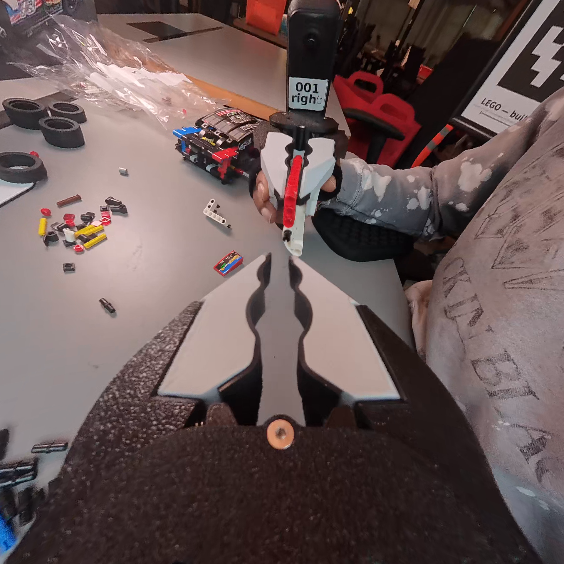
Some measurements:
**How far does the camera sit from the spot at (517,280) (centimeters)?**
19.7

**How far from the camera would you say the spot at (135,392) is (centimeters)?**
6.4

**Distance from the spot at (505,311) to the spot at (517,280) (centimeters)?**
2.8

**farther from camera: the spot at (483,206) or the spot at (179,142)?**
spot at (179,142)

**The spot at (488,442) further away than the spot at (512,146)?**
no

